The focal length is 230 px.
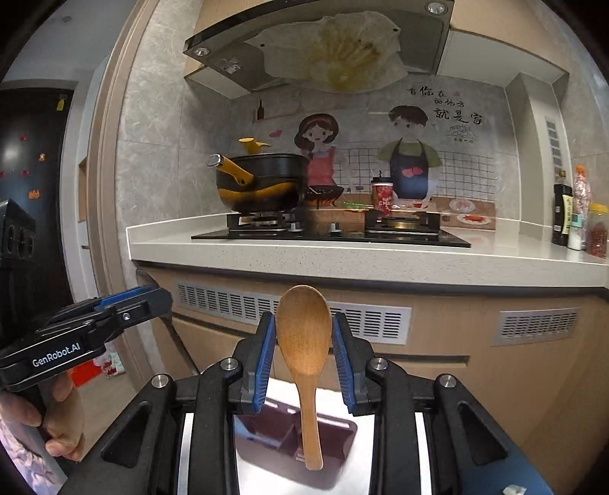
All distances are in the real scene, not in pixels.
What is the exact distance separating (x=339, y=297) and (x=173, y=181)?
0.76 metres

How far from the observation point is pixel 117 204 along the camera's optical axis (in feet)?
1.80

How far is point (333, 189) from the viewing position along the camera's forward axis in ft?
3.11

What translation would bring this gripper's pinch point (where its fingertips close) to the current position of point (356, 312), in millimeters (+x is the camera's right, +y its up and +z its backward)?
(98, -65, -296)

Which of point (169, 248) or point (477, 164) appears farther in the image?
point (477, 164)

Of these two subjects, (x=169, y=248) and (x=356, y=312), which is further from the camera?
(x=169, y=248)

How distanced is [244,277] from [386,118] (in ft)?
2.74

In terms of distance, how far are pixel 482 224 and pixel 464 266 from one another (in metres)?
0.66

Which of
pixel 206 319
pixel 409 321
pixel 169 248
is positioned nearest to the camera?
pixel 409 321

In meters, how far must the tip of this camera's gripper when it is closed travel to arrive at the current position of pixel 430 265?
0.29

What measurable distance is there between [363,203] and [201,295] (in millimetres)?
700

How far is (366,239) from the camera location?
432mm

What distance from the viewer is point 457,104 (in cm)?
66.7

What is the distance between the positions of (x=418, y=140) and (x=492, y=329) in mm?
766

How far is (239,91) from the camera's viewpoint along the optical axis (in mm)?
929

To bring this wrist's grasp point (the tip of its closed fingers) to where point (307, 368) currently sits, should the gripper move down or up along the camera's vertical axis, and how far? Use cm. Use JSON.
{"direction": "down", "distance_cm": 1.9}

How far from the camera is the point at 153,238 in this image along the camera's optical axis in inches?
27.26

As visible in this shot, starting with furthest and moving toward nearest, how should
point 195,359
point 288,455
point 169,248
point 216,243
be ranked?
point 195,359 > point 169,248 > point 216,243 > point 288,455

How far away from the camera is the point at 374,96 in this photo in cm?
78.9

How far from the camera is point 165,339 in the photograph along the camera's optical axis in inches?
26.73

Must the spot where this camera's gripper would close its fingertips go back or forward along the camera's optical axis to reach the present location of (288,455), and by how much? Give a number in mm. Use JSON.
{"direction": "forward", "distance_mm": 99}

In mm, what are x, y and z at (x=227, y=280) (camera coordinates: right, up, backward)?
(-173, -51, -513)

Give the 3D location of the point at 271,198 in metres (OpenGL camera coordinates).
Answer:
(-0.090, 0.170, -0.651)

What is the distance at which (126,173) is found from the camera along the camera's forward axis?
0.56 metres

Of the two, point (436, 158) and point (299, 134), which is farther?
point (299, 134)

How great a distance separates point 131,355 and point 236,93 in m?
1.25

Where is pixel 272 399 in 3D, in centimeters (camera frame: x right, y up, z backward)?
(-5.2, -23.5, -33.9)
